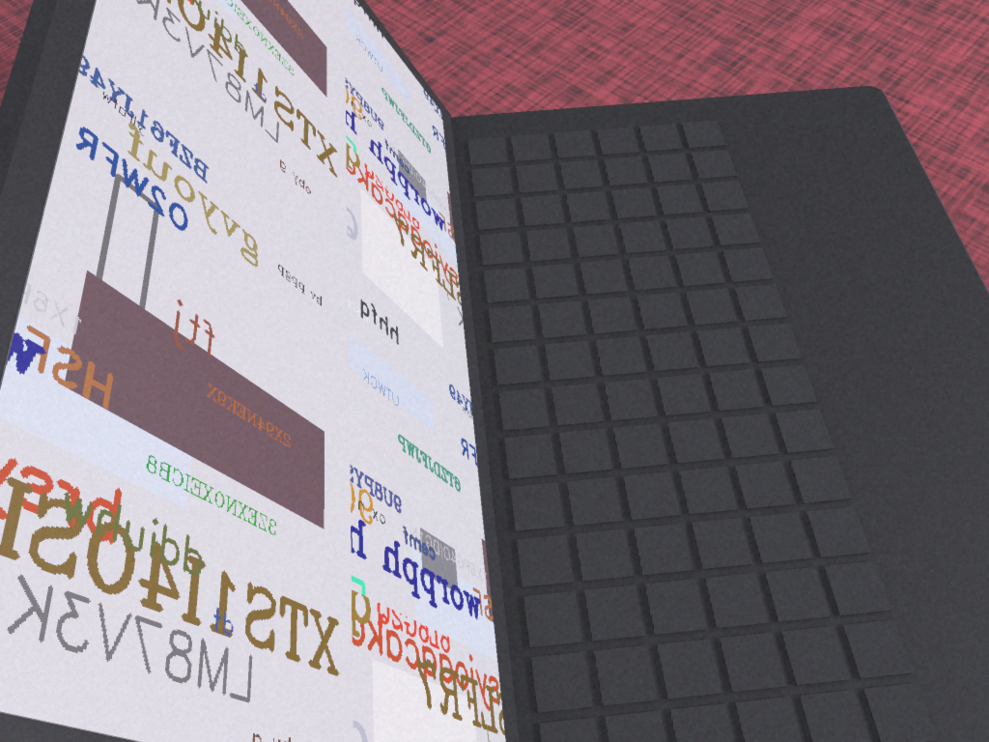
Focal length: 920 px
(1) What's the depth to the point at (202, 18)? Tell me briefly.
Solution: 24.3 centimeters from the camera.
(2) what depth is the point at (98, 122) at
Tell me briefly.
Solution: About 18.9 centimeters from the camera.
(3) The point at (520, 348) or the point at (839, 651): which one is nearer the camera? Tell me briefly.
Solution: It looks like the point at (839, 651) is nearer.
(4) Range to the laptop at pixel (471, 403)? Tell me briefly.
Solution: Roughly 31.8 centimeters.
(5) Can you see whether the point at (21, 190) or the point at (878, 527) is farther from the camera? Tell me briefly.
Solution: It would be the point at (878, 527).
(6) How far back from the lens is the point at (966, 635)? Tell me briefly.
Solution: Maybe 27.8 centimeters.
